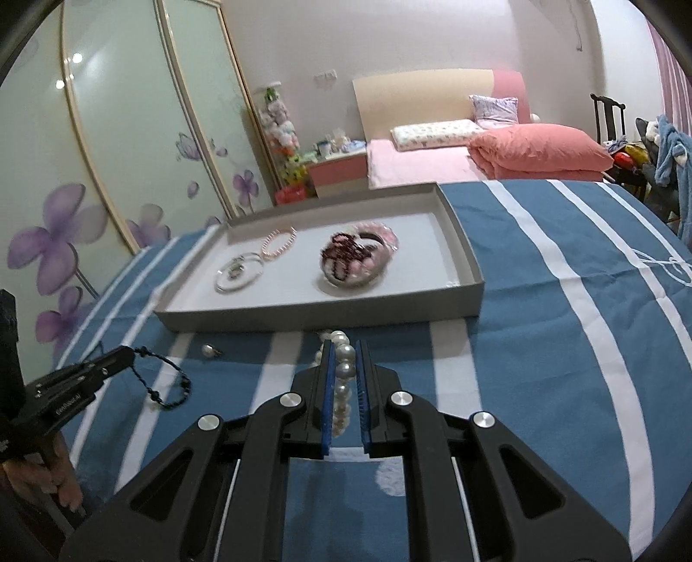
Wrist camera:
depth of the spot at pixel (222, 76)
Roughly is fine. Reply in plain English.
The camera is separated from the spot at pixel (222, 76) by 1.4 m.
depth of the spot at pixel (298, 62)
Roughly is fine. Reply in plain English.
The camera is separated from the spot at pixel (298, 62) by 1.6 m.
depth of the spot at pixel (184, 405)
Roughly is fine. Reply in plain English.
The camera is separated from the spot at pixel (184, 405) by 0.2 m.
